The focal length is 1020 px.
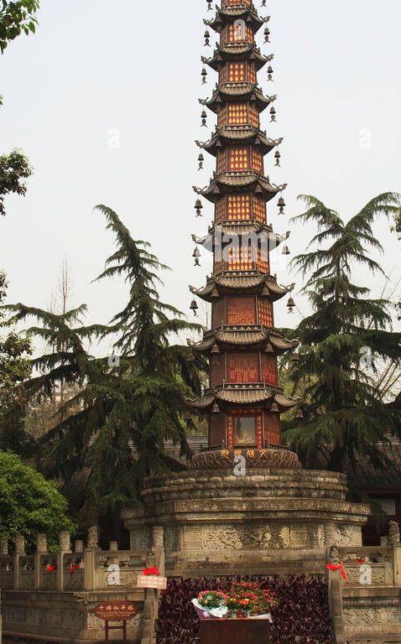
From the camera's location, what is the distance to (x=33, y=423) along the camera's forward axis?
48.6 meters

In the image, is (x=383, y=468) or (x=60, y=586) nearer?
(x=60, y=586)

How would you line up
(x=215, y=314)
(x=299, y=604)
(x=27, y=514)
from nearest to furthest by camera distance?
(x=299, y=604) < (x=27, y=514) < (x=215, y=314)

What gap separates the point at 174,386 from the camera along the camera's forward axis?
3318 centimetres

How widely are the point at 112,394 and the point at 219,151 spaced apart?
8.78 metres

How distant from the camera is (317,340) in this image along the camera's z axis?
36.1m

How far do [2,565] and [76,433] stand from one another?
8.35 metres

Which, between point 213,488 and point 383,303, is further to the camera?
point 383,303

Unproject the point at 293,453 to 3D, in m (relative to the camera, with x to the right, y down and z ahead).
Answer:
(2.78, 3.92, 30.56)

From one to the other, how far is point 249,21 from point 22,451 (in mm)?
16830

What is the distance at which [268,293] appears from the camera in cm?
3227

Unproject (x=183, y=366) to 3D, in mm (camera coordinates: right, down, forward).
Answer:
(-589, 1549, 35467)

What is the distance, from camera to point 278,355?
113 feet

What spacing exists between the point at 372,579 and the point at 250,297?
1256 centimetres

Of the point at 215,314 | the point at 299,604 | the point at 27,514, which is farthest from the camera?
the point at 215,314

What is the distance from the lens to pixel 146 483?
30406 mm

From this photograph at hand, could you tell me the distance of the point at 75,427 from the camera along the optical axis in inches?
1323

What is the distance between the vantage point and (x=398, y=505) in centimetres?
3443

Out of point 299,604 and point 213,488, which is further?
point 213,488

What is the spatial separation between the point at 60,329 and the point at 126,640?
1470cm

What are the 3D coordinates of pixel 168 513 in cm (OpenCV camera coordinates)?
(-88, 528, 2841)

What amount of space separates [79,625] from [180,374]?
15.7 meters

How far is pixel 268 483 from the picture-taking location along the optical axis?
92.3ft
